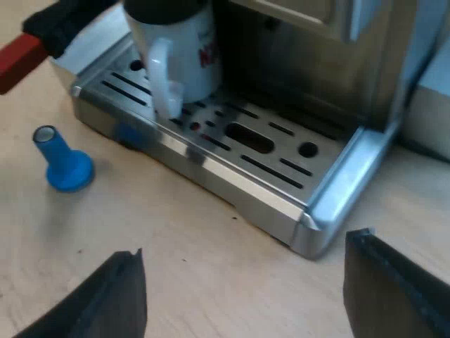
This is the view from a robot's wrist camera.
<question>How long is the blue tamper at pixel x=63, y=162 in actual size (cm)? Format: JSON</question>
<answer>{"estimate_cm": 7}</answer>
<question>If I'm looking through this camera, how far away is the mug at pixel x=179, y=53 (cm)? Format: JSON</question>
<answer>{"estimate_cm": 39}</answer>
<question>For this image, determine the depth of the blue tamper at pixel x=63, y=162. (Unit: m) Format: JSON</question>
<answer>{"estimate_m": 0.44}</answer>
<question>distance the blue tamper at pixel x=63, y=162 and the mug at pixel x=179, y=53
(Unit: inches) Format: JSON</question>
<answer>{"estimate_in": 7}</answer>
